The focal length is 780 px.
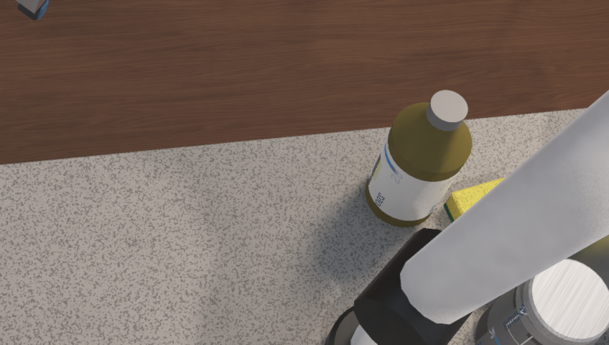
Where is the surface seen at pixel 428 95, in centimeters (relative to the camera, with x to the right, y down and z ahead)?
(28.9, -17.8, 180.7)

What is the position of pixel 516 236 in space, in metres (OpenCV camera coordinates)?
(0.099, 0.030, 0.362)

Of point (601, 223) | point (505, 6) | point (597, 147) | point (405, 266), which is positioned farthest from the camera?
point (505, 6)

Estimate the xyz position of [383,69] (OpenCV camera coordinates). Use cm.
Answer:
(18.5, -24.3, 182.5)

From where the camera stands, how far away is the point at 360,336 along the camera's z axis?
58.8 centimetres

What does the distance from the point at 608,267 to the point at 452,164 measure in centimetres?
16.3

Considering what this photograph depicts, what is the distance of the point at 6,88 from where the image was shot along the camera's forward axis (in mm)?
1654

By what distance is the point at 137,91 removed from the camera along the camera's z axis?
66.81 inches

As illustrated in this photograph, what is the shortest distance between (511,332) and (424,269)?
18.9 centimetres

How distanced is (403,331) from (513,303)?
5.77 inches

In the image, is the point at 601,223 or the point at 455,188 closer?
the point at 601,223

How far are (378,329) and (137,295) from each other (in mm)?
236

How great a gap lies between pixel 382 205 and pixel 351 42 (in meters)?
1.197

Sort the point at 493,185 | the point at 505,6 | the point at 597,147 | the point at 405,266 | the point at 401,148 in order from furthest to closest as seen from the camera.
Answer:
the point at 505,6
the point at 493,185
the point at 401,148
the point at 405,266
the point at 597,147

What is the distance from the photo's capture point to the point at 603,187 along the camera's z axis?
304 millimetres

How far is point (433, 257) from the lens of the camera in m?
0.444

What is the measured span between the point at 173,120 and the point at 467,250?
52.43 inches

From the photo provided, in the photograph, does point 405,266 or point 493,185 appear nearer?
point 405,266

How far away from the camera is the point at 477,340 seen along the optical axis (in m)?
0.668

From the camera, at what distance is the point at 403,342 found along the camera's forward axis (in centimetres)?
49.9

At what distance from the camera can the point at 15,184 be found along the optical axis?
2.248 ft

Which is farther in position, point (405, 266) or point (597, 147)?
point (405, 266)

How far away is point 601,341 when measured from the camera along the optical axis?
695 millimetres
